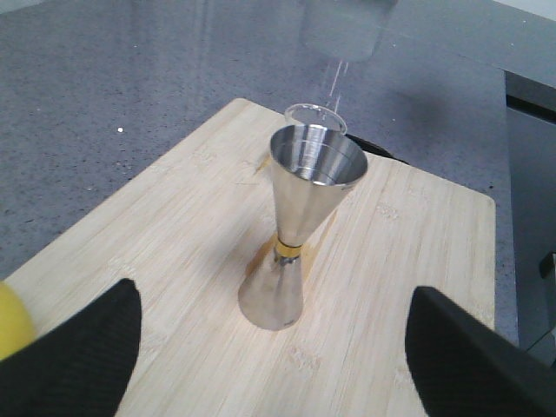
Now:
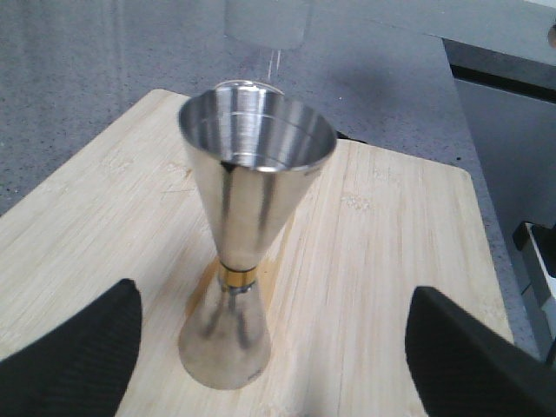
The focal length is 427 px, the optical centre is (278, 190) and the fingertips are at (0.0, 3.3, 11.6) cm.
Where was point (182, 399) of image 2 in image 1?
[237, 330]
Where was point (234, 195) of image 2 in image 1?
[295, 195]
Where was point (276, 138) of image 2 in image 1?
[329, 160]
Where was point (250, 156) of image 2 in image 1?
[309, 170]
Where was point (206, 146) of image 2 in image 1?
[282, 160]
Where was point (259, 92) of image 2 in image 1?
[322, 129]
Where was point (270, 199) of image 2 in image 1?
[317, 203]
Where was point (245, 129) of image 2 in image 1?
[309, 151]
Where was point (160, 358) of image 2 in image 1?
[225, 300]
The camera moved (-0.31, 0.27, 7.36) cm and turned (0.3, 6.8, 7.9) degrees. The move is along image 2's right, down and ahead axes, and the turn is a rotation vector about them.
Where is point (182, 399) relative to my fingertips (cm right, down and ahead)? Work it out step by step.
Same point in image 1: (237, 330)
Lens distortion: small
With the camera's turn undone = (237, 330) rotated by (-0.3, -6.8, -7.9) degrees = (205, 343)
Shift in y = 343 - 399 = -56 px
Pixels from centre = 343 - 190 = 153 px
Depth = (focal length * move down - pixels from centre * move ahead) / shift = (427 * 0.27 - 153 * 7.36) / (-56) = (115.29 - 1126.08) / (-56) = -1010.79 / (-56) = 18.0 cm
Right of the camera = (x - centre x) * depth / focal length = (182 - 278) * 18.0 / 427 = -4.0 cm
Down from the camera = (y - centre y) * depth / focal length = (399 - 190) * 18.0 / 427 = 8.8 cm
Offset = (right, down, depth) - fingertips = (-4.0, 8.8, 18.0) - (0.0, 3.3, 11.6) = (-4.0, 5.5, 6.4) cm
Between the fingers? no
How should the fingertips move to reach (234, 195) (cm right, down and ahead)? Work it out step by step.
Same point in image 1: (295, 195)
Lens distortion: small, but the parallax is too slight for a reliable depth
Depth by eye ≈ 11.8 cm
Right of the camera = (x - centre x) * depth / focal length = (234 - 278) * 11.8 / 427 = -1.2 cm
Down from the camera = (y - centre y) * depth / focal length = (195 - 190) * 11.8 / 427 = 0.1 cm
Offset = (right, down, depth) - fingertips = (-1.2, 0.1, 11.8) - (0.0, 3.3, 11.6) = (-1.2, -3.2, 0.2) cm
Between the fingers? no
